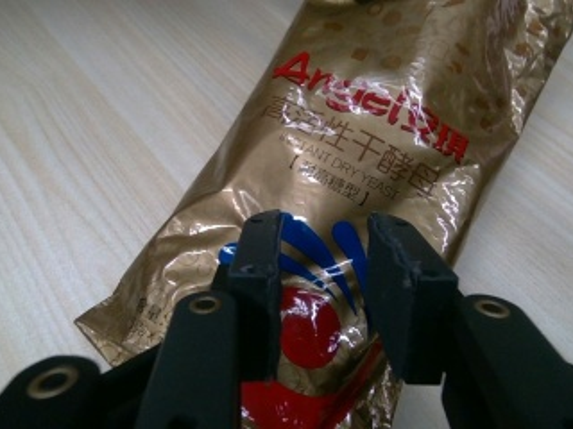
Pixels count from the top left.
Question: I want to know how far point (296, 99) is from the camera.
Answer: 4.7 in.

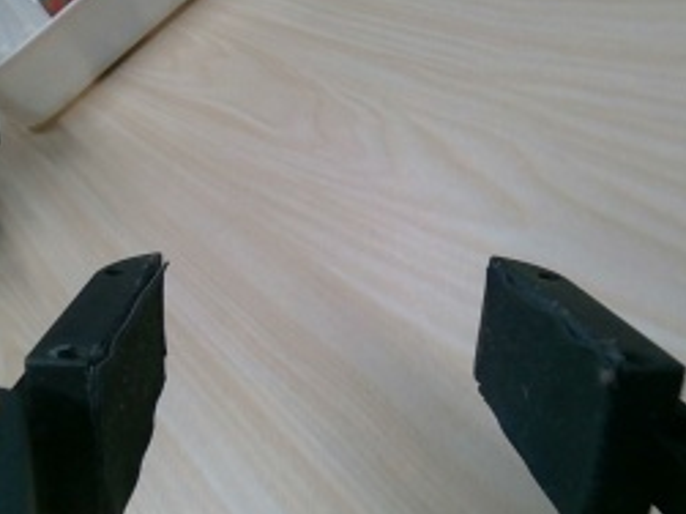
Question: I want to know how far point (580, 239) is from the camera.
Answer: 7.7 in.

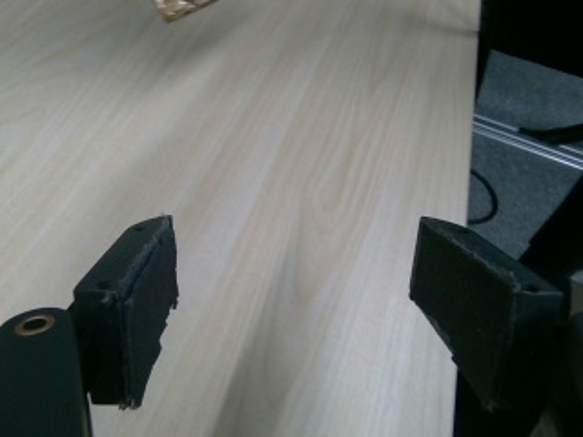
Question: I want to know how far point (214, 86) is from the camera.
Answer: 9.3 in.

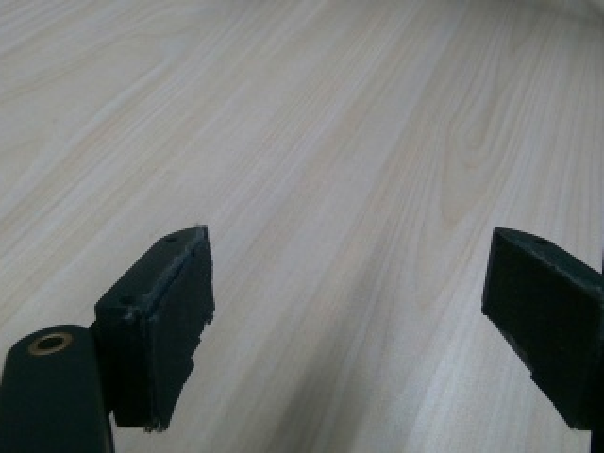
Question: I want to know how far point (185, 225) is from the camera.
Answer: 6.3 in.

